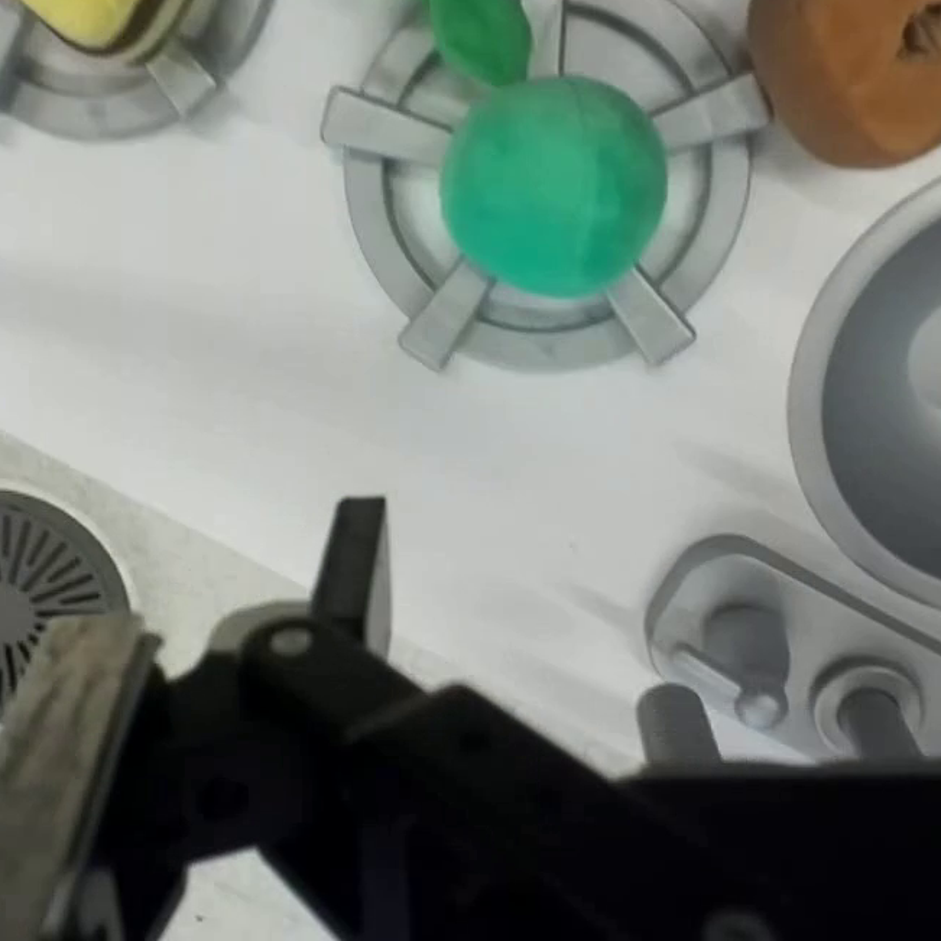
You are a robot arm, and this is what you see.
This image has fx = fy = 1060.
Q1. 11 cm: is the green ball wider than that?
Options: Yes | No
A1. No

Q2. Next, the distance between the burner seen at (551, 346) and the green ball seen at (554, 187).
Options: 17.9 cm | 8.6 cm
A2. 8.6 cm

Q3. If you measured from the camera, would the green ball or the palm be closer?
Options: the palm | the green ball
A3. the palm

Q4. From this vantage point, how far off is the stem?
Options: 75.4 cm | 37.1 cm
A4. 37.1 cm

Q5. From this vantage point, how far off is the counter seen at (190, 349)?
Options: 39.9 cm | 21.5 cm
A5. 39.9 cm

